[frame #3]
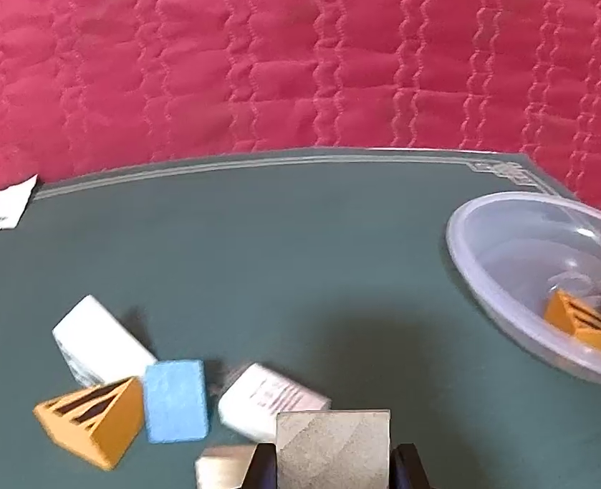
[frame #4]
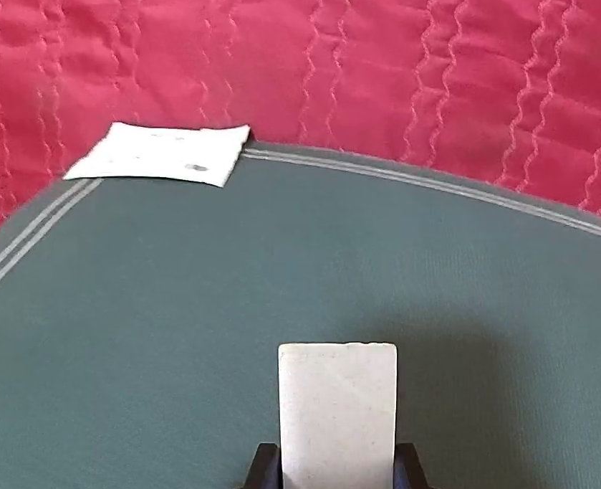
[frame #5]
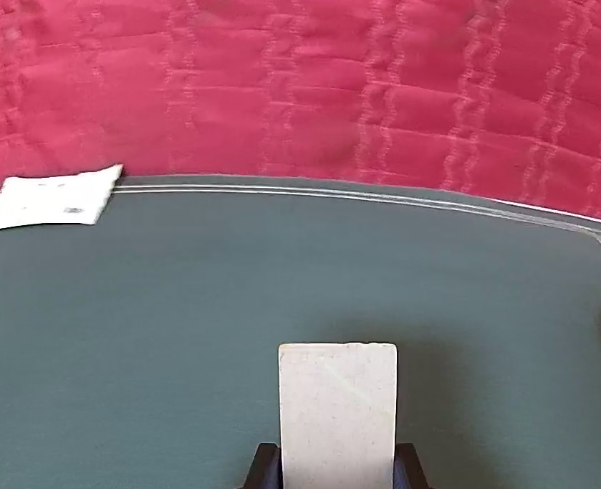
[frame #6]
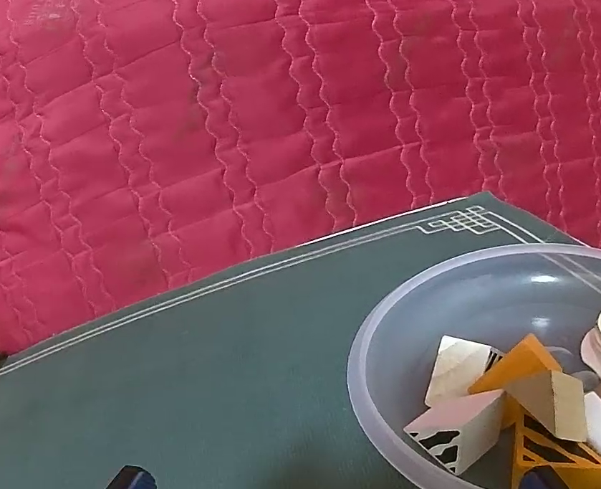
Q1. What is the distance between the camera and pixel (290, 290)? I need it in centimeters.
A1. 40.2

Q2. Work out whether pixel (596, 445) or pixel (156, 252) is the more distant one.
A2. pixel (156, 252)

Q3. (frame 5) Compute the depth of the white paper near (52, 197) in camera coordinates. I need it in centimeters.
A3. 39.2

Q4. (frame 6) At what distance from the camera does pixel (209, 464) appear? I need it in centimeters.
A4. 22.9

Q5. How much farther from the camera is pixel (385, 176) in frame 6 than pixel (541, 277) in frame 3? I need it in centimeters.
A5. 19.5

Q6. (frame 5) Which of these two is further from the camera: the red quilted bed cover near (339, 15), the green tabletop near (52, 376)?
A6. red quilted bed cover

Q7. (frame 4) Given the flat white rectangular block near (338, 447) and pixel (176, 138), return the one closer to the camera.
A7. flat white rectangular block near (338, 447)

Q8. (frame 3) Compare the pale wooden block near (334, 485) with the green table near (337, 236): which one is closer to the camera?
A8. pale wooden block

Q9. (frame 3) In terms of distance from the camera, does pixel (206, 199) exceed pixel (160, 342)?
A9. yep

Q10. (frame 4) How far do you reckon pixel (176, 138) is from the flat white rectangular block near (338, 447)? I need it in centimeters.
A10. 36.0

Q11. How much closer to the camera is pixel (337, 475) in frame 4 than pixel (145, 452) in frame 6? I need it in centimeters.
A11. 15.3

